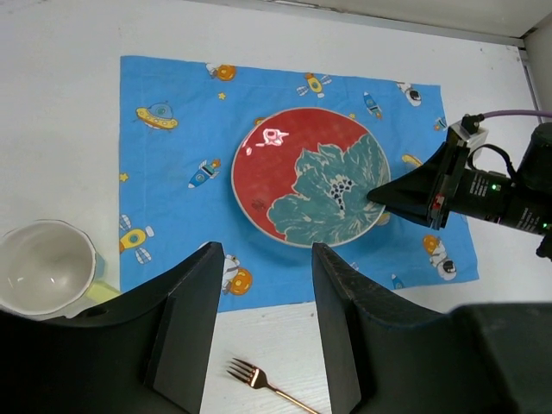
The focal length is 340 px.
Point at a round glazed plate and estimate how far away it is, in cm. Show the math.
Position in the image: (307, 166)
Edges: (232, 177), (389, 177)
Apparent size = 389 − 232 = 157 px
Real size ≈ 21.4 cm
Depth = focal length × real size ÷ apparent size = 340 × 21.4 ÷ 157 = 46.3 cm
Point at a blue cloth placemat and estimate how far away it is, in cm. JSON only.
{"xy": [188, 112], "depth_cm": 47.4}
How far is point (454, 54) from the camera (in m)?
0.669
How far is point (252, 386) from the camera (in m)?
0.422
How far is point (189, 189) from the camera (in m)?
0.452
